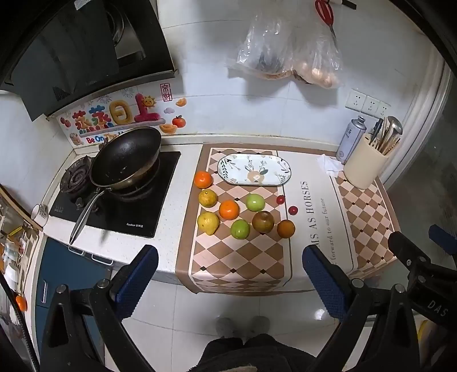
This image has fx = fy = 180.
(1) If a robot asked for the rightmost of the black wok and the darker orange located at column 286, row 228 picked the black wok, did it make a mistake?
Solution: yes
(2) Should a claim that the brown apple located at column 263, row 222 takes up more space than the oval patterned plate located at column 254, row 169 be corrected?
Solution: yes
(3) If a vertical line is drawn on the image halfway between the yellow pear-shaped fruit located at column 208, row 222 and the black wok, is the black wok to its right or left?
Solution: left
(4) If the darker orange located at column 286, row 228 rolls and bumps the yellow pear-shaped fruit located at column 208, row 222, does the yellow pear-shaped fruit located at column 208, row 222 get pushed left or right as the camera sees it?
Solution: left
